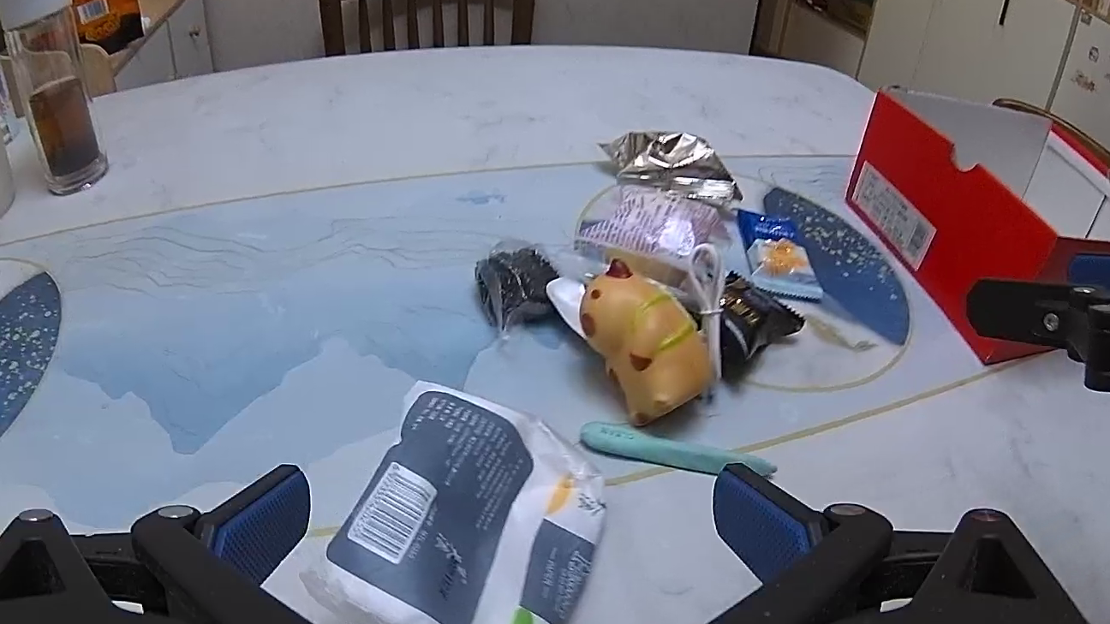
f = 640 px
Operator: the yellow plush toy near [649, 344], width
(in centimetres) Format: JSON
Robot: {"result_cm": 4.6}
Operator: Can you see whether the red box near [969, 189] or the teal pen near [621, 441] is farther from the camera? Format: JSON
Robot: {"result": "red box"}
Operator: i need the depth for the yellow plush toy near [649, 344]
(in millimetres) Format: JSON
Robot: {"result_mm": 288}
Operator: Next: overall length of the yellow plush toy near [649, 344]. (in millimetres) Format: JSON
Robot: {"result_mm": 73}
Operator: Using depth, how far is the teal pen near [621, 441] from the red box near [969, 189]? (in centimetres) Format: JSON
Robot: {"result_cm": 30.7}
